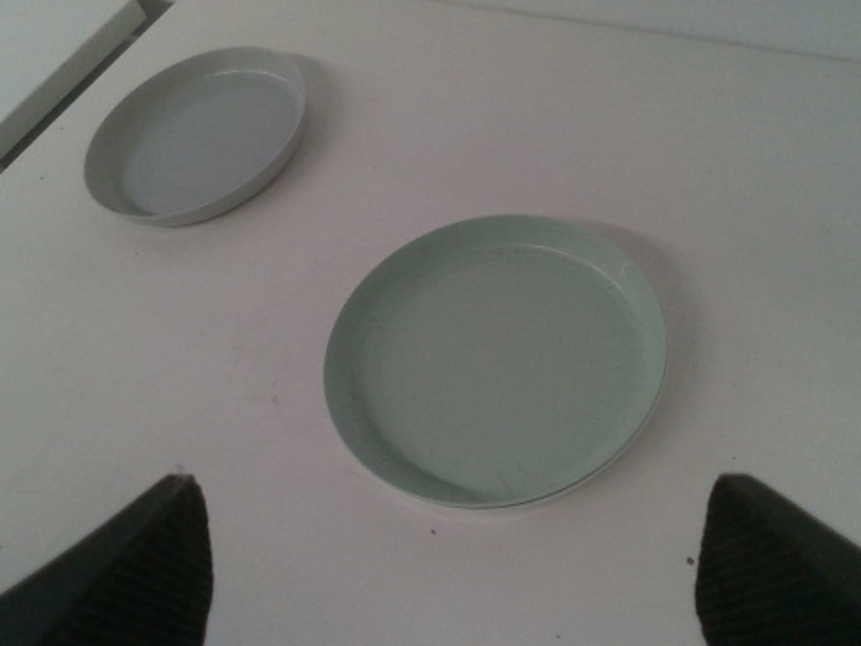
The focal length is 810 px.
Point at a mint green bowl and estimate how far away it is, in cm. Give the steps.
Position in the image: (497, 352)
Endpoints: (325, 361), (664, 361)
Apparent size = 664 - 325 = 339 px
Actual size ~ 18.2 cm
Distance from the camera = focal length * actual size / apparent size = 810 * 18.2 / 339 = 43.5 cm
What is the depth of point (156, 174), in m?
0.63
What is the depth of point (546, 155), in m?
0.54
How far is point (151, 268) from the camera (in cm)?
57.8
